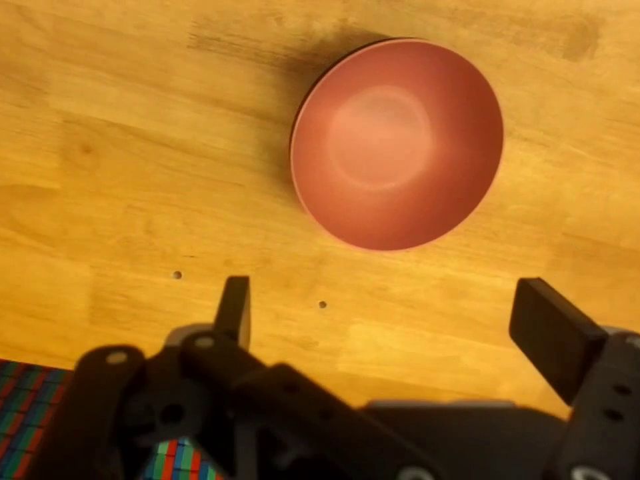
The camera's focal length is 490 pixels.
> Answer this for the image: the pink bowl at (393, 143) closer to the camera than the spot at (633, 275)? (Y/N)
Y.
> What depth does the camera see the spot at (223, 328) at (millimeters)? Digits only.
123
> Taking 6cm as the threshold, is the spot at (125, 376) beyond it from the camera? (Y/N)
Y.
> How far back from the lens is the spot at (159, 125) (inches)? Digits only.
17.2
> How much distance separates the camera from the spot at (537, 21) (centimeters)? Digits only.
43.6
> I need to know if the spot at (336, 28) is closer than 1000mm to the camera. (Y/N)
Y.
